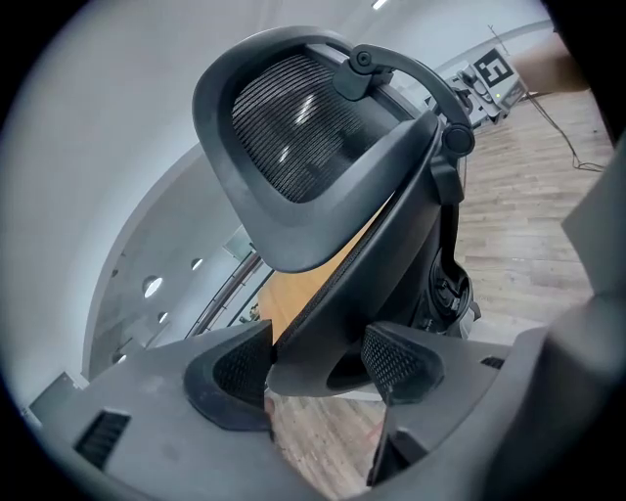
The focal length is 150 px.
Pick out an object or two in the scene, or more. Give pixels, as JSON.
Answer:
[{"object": "backrest", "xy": [293, 147]}]

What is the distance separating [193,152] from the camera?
40.67 inches
